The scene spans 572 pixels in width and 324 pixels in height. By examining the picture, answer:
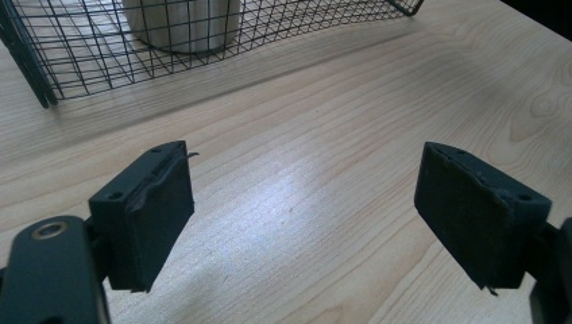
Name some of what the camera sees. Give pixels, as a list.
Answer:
- basket [66,61]

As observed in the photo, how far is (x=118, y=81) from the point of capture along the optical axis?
0.198 metres

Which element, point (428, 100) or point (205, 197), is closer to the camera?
point (205, 197)

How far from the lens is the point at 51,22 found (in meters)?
0.212

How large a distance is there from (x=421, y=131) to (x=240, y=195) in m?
0.153

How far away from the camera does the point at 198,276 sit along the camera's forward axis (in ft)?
0.455

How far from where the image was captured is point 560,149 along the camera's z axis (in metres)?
0.253

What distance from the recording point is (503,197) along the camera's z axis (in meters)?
0.069

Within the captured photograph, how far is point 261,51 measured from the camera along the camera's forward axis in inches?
9.76

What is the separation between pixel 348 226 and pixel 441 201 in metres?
0.083

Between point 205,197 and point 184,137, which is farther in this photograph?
point 184,137

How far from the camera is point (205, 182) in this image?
16.7 cm

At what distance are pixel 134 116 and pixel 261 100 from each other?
0.085 m

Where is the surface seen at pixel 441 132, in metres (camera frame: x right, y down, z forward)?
(0.125, -0.024, 0.234)

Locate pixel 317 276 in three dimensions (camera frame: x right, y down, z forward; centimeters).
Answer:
(1.6, 5.8, 15.0)

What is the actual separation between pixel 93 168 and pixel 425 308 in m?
0.192

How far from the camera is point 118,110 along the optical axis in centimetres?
18.4

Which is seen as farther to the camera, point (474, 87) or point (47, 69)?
point (474, 87)
